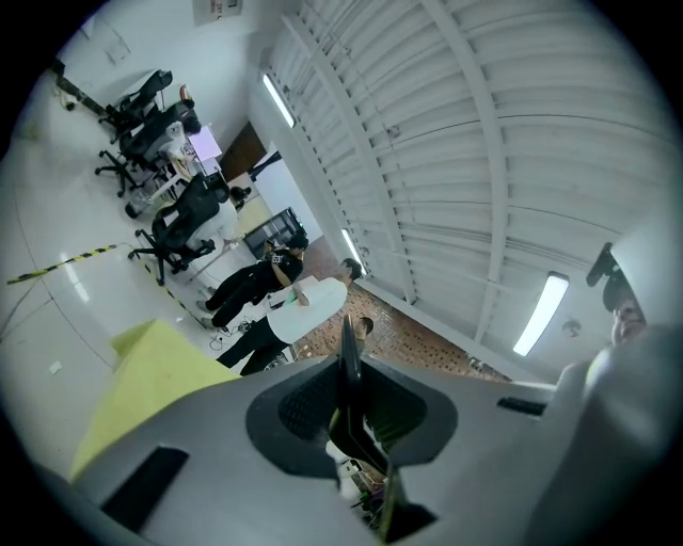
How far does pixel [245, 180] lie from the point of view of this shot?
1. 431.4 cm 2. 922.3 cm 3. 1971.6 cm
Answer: 1
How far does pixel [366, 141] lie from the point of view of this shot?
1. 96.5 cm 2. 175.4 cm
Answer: 2
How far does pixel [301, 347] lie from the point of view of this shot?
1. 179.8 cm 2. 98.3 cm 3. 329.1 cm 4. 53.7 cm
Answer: 3
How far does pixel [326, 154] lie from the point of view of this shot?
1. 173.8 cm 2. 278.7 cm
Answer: 2
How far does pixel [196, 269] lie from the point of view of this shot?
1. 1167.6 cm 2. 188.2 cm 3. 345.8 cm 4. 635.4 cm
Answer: 2
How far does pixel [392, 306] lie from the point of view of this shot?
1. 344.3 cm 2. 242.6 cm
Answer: 1
